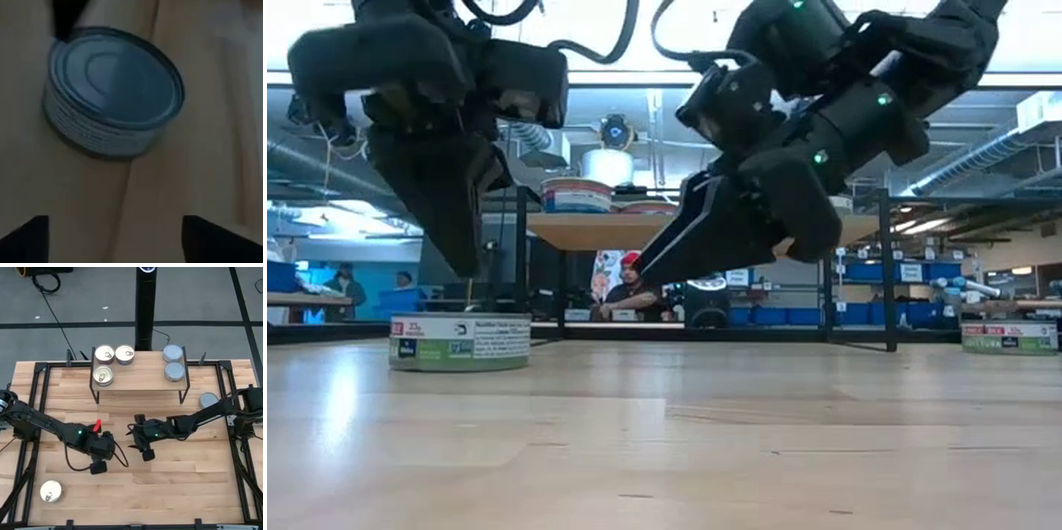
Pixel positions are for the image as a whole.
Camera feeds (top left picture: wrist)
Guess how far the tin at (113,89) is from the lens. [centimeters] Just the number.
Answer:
19.2
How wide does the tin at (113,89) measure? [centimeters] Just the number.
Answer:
7.7
